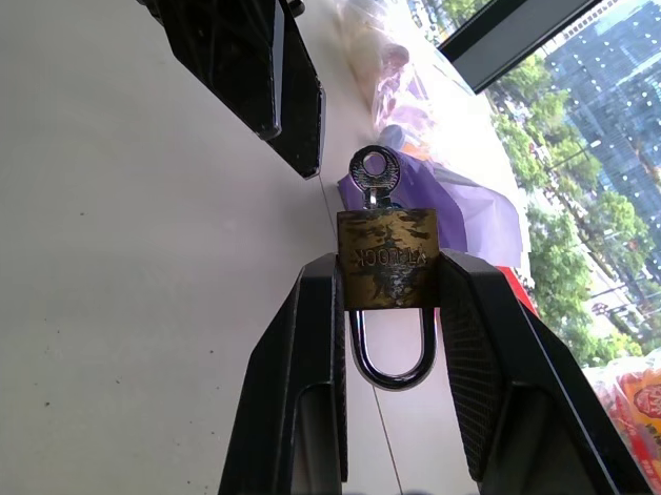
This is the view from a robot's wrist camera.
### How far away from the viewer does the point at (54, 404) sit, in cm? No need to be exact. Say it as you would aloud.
fifteen centimetres

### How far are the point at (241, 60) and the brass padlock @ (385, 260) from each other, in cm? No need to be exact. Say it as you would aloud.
six centimetres

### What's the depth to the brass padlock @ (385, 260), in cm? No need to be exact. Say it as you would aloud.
nine centimetres

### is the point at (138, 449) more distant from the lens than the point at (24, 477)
yes

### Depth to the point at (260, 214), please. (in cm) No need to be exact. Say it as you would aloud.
twenty-eight centimetres

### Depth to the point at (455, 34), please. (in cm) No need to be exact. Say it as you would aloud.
eighty-three centimetres

